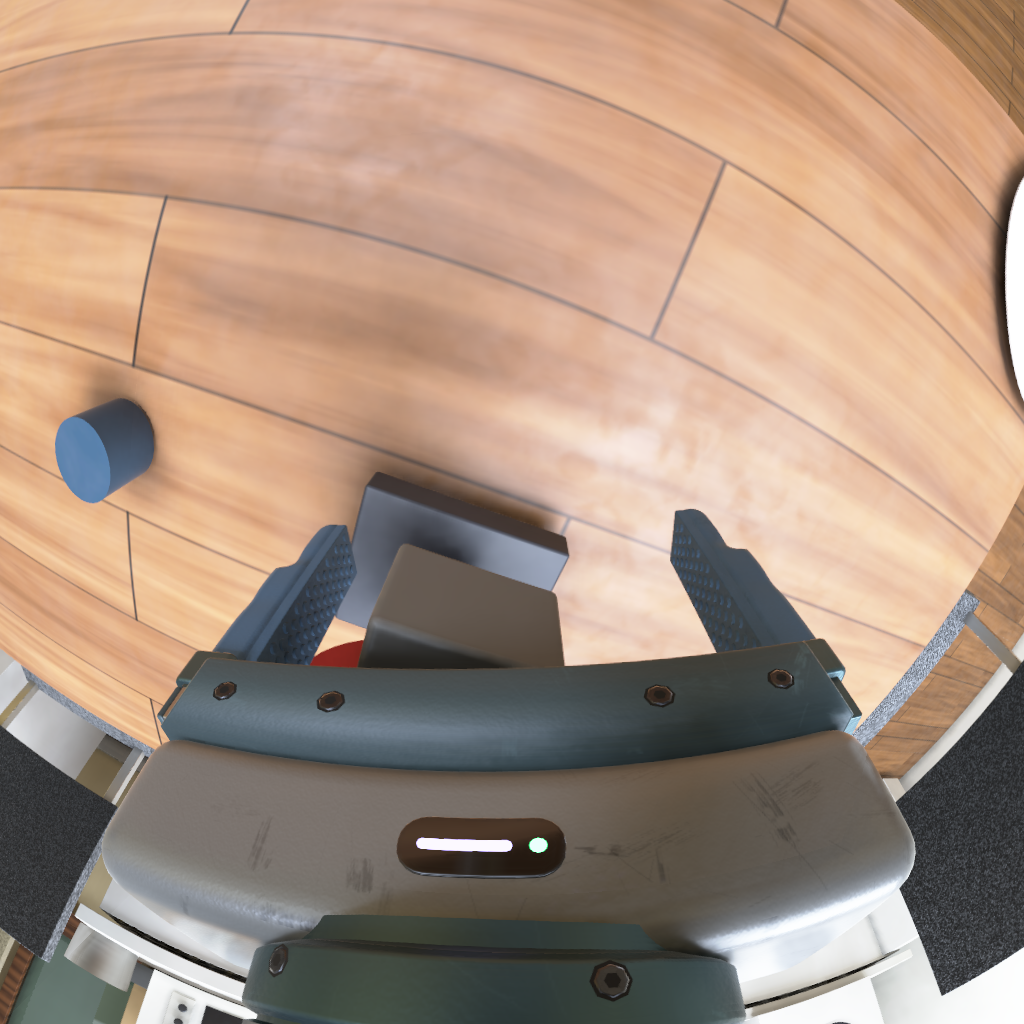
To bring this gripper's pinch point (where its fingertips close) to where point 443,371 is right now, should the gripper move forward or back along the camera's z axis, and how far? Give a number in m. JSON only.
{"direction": "forward", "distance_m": 0.081}

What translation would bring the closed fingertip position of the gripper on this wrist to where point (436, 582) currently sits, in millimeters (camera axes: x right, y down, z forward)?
(-18, 6, -48)

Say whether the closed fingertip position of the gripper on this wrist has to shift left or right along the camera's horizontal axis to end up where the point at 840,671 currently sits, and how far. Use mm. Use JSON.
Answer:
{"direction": "right", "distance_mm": 67}

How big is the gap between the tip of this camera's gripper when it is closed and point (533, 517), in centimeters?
11.7

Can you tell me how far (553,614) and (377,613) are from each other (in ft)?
0.151

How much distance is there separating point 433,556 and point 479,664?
36mm

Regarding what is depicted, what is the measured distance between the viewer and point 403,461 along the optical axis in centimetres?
26.6

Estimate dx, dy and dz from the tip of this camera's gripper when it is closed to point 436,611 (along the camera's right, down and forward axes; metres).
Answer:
(-0.016, 0.012, -0.057)

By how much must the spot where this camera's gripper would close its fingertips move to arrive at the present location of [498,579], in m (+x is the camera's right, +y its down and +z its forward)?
(-0.003, 0.007, -0.036)

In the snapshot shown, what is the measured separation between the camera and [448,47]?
168mm

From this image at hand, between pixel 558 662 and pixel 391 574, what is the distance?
0.144ft

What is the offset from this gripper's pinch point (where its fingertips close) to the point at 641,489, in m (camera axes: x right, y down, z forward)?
(0.074, -0.023, 0.108)

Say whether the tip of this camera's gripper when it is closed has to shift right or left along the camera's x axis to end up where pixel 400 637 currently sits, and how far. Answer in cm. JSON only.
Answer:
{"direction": "left", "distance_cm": 2.3}

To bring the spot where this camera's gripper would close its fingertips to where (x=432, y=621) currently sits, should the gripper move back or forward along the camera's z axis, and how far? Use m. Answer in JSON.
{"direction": "back", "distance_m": 0.061}

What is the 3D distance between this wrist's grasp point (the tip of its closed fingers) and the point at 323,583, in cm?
6.2

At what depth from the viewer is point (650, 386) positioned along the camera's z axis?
0.246m

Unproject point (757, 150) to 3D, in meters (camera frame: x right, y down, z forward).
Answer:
(0.131, -0.193, 0.187)

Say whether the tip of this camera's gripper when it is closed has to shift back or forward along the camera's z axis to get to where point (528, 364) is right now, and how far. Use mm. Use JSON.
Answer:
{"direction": "forward", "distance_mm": 79}

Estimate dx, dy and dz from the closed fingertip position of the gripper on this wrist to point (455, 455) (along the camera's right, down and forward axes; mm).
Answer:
(-30, -41, 100)

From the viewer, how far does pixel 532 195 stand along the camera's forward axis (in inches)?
8.09
